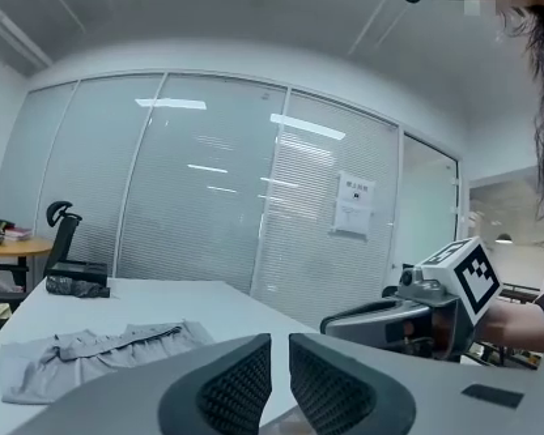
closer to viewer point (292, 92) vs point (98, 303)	point (98, 303)
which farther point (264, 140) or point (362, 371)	point (264, 140)
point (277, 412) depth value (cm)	28.0
